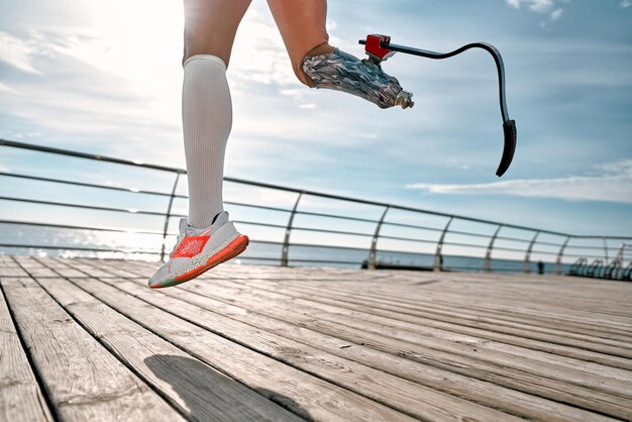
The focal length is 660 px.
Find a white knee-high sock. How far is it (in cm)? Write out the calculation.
Position in the image: (206, 133)
Edges: (204, 226), (206, 55)
Apparent size = sqrt((206 - 204)^2 + (226 - 55)^2) = 171 px
Real size: about 37.8 cm
Depth = focal length * real size / apparent size = 660 * 37.8 / 171 = 145.9 cm
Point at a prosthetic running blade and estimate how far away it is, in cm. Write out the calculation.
Position in the image: (509, 125)
Edges: (372, 34), (517, 133)
Apparent size = sqrt((517 - 372)^2 + (133 - 34)^2) = 176 px
Real size: about 39.3 cm
Depth = focal length * real size / apparent size = 660 * 39.3 / 176 = 147.4 cm
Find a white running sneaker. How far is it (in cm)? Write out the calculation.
Position in the image: (199, 251)
Edges: (149, 283), (235, 228)
Apparent size = sqrt((235 - 149)^2 + (283 - 228)^2) = 102 px
Real size: about 21.8 cm
Depth = focal length * real size / apparent size = 660 * 21.8 / 102 = 141.1 cm
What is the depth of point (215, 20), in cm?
148.9
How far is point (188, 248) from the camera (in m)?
1.44
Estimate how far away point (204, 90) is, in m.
1.46
